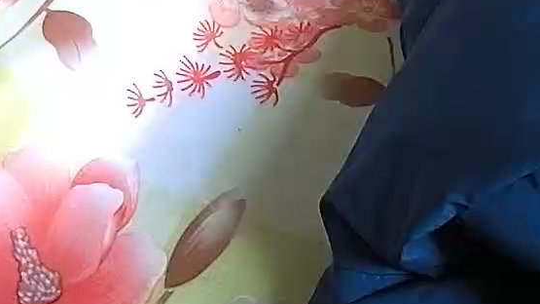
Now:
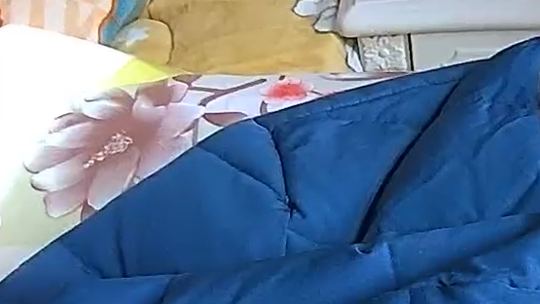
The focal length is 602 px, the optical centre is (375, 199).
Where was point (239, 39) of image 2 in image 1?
out of view
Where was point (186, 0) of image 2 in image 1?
out of view
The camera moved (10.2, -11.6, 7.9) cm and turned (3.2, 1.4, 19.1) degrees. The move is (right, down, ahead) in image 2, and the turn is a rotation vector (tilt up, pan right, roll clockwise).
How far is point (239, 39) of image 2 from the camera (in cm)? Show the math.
Same point in image 1: out of view, so can't triangulate
Estimated depth ≈ 59.1 cm
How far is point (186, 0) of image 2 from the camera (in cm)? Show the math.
Same point in image 1: out of view, so can't triangulate
Estimated depth ≈ 61.1 cm
